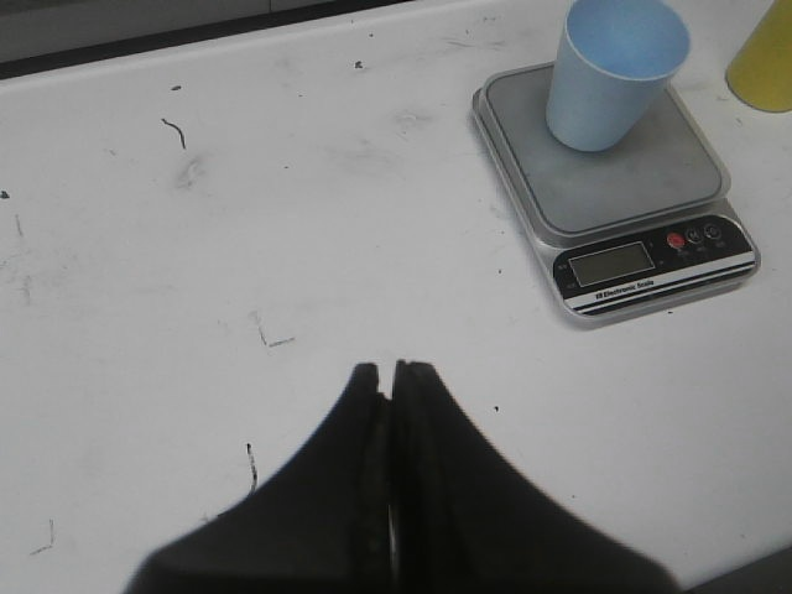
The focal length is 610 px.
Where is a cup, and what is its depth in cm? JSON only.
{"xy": [623, 48], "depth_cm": 40.0}
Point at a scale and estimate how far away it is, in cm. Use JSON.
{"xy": [634, 228], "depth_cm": 41.1}
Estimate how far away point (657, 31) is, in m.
0.378
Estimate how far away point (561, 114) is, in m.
0.405
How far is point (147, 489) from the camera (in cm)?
34.9
